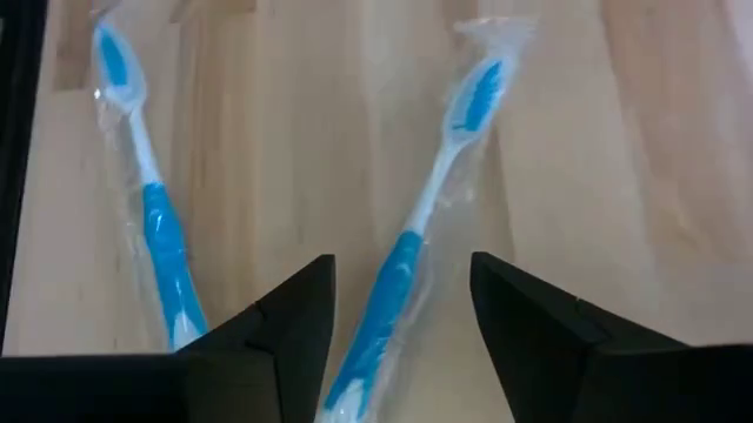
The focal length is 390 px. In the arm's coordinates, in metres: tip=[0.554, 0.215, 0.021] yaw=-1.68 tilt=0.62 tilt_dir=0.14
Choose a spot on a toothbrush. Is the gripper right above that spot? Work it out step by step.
Toothbrush: at (124, 81)
Spot straight below the gripper: (415, 276)
Offset right in the picture ≈ -0.110 m
Offset up in the picture ≈ 0.073 m
Picture right, in the arm's axes = (cos(yaw), sin(yaw)) = (cos(-1.68), sin(-1.68)) = (-0.109, -0.994)
Picture up, in the arm's axes = (-sin(yaw), cos(yaw)) = (0.994, -0.109)
Move = offset right × picture right + offset up × picture up = -0.110 × (-0.109, -0.994) + 0.073 × (0.994, -0.109) = (0.085, 0.101) m
New position = tip + move = (0.554, 0.215) + (0.085, 0.101) = (0.639, 0.316) m
Length of the move = √(0.085² + 0.101²) = 0.132 m
Lined up (within 0.02 m)? 0.132 ≥ 0.02, so no
